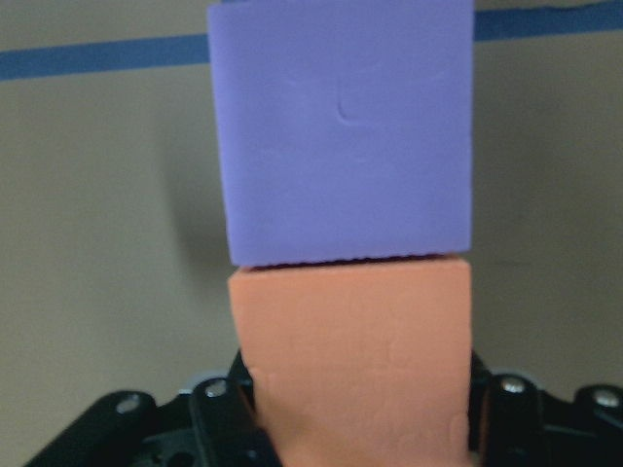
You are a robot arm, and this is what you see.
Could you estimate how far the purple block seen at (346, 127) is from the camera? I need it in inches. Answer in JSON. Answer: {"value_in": 4.0}
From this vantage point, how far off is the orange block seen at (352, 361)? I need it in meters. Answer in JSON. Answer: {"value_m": 0.113}
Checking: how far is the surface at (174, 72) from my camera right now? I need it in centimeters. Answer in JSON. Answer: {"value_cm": 16.6}
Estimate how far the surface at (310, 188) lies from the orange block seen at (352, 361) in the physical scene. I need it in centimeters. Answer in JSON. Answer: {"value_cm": 4.5}
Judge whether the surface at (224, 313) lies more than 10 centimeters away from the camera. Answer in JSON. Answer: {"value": true}
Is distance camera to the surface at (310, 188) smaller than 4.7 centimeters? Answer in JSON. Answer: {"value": false}
